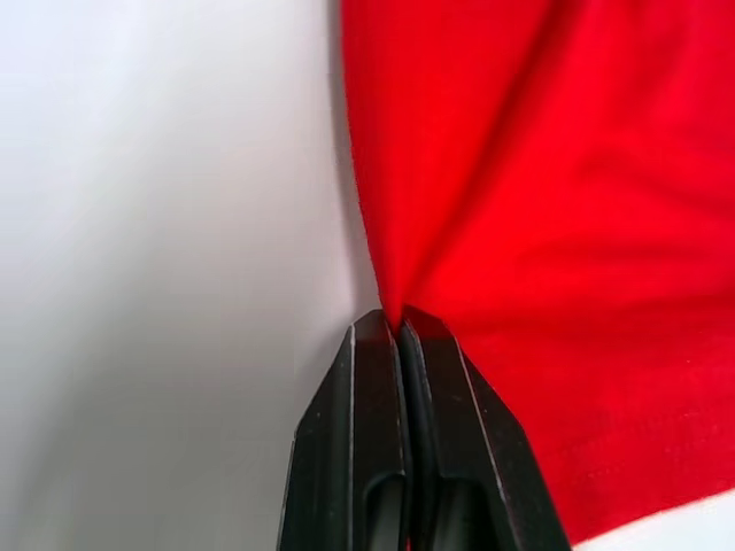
How far is the spot at (561,176) from where the picture was taken?
[A] 0.058 meters
[B] 0.117 meters
[C] 0.028 meters
Answer:
[B] 0.117 meters
How far is the spot at (466,425) from where the picture was taken?
[A] 0.120 meters
[B] 0.062 meters
Answer:
[B] 0.062 meters
How far is the spot at (183,334) from where the picture was taken?
[A] 0.037 meters
[B] 0.091 meters
[C] 0.058 meters
[D] 0.141 meters
Answer:
[B] 0.091 meters
How far is the spot at (455,253) from where the picture was taken?
[A] 0.062 meters
[B] 0.102 meters
[C] 0.169 meters
Answer:
[B] 0.102 meters
